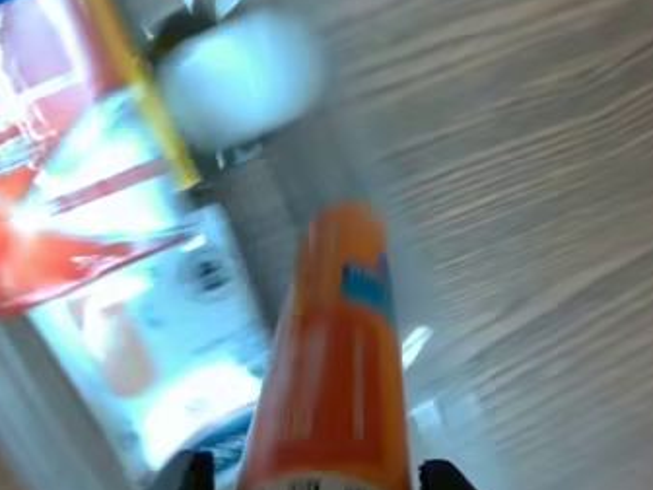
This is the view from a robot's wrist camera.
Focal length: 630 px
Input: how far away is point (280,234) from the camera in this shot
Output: 29.0 cm
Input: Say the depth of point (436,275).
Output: 30.3 cm
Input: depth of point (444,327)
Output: 31.0 cm
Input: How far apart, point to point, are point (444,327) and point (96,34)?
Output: 20.2 cm
